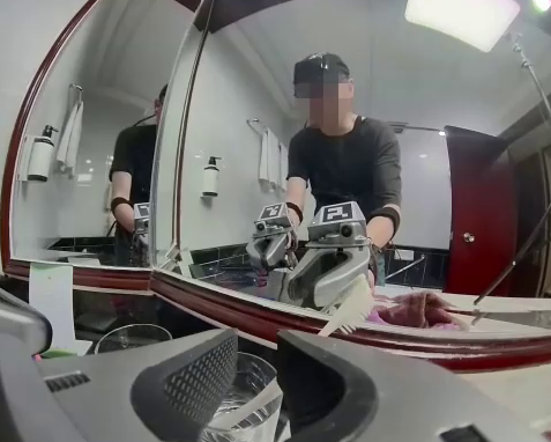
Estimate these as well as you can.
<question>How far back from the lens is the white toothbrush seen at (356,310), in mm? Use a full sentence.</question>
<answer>Seen from the camera, the white toothbrush seen at (356,310) lies at a depth of 104 millimeters.</answer>
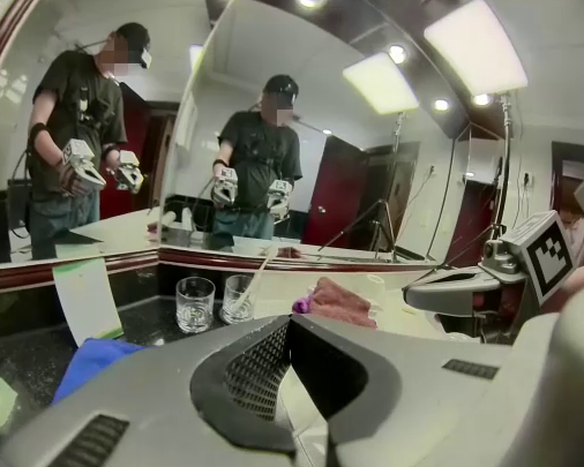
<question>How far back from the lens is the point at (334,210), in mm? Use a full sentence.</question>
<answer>Seen from the camera, the point at (334,210) lies at a depth of 2057 millimeters.</answer>
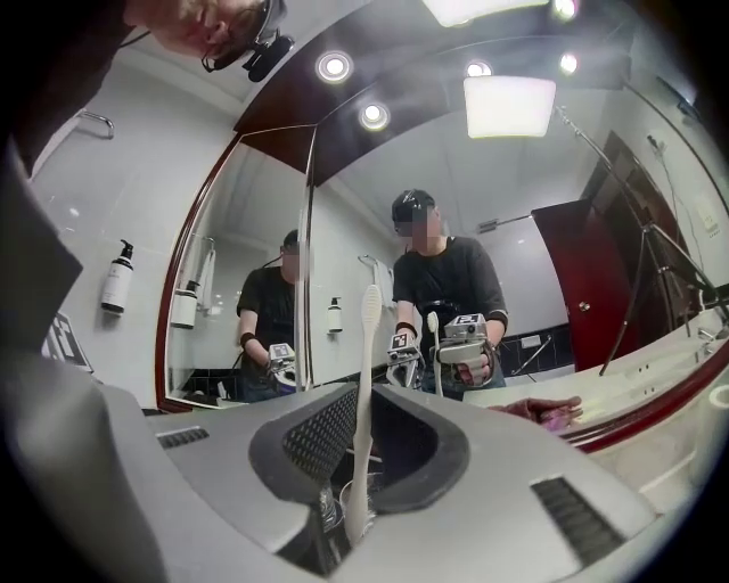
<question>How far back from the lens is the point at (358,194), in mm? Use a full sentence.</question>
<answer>Seen from the camera, the point at (358,194) lies at a depth of 1312 millimeters.</answer>
